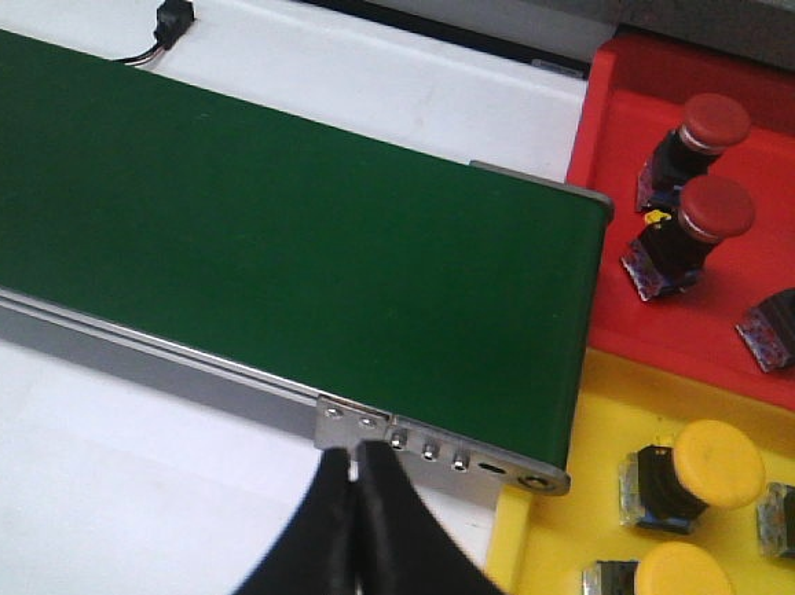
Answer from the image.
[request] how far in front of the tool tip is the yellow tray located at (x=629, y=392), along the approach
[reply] 23.5 cm.
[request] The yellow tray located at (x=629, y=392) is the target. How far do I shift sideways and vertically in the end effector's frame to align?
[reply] Right 14.7 cm; down 9.9 cm.
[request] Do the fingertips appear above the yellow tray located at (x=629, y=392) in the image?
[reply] No.
